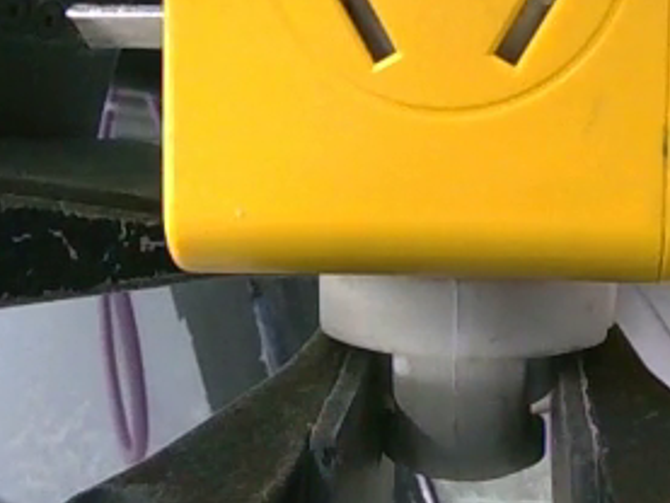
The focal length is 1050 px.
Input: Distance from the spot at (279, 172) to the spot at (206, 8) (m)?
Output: 0.015 metres
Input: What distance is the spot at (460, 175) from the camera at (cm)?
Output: 8.7 centimetres
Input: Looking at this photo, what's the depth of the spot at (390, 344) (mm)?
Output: 113 millimetres
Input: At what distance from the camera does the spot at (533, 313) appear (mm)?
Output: 109 millimetres
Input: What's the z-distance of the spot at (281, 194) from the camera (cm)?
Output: 9.1 centimetres
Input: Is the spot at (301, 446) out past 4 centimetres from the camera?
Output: yep
